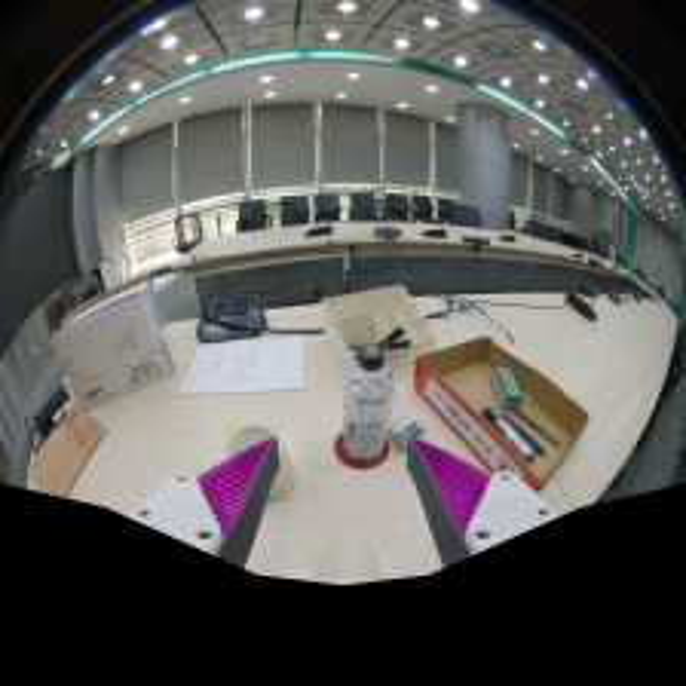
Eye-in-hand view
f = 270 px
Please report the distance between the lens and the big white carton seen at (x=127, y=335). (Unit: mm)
448 millimetres
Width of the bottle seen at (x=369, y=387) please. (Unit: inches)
2 inches
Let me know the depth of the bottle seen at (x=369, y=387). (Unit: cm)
31 centimetres
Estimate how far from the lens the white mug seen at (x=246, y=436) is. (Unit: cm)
34 centimetres
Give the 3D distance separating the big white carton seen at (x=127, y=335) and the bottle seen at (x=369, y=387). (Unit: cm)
54 centimetres
